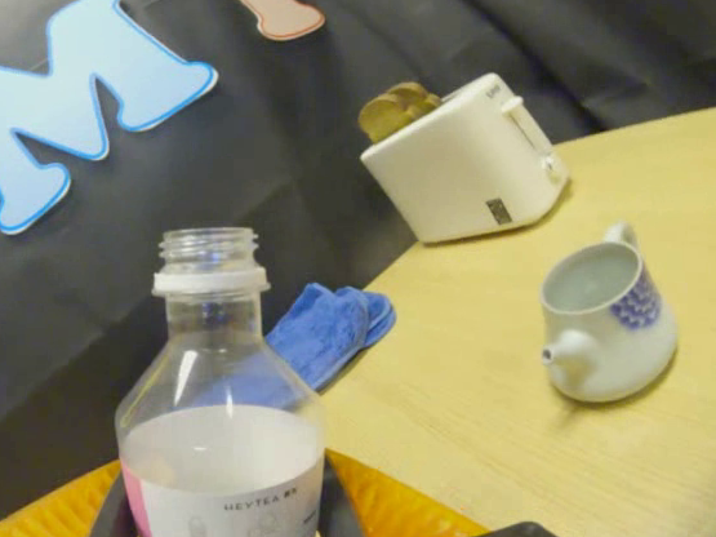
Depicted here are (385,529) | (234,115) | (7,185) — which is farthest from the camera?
(234,115)

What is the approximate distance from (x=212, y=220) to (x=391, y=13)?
524mm

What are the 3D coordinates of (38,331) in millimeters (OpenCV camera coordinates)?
(-360, 84, 362)

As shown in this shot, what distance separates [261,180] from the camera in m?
0.485

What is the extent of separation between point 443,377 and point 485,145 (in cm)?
24.0

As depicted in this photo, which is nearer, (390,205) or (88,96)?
(88,96)

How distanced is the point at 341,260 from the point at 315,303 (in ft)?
0.247

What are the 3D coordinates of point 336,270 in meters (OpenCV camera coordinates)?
(-0.028, 0.003, 0.538)

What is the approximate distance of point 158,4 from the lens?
0.425 m

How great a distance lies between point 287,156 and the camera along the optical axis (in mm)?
500

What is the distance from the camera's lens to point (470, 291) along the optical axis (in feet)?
1.299

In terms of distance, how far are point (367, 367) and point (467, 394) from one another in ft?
0.417

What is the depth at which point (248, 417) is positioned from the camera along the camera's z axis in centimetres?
9.3

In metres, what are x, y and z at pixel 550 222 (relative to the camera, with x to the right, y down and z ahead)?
(0.202, -0.051, 0.391)

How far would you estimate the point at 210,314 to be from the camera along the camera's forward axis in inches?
3.95

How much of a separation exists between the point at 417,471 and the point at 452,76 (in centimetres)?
66.8

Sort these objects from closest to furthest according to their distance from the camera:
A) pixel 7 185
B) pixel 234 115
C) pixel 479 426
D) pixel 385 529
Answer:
pixel 385 529, pixel 479 426, pixel 7 185, pixel 234 115

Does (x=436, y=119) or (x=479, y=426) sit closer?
(x=479, y=426)

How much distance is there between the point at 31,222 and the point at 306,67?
17.12 inches

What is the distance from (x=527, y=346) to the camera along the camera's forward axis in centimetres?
27.0

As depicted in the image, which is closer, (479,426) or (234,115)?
(479,426)

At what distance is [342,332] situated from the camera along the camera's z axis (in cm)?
41.4

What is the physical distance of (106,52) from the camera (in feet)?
1.285
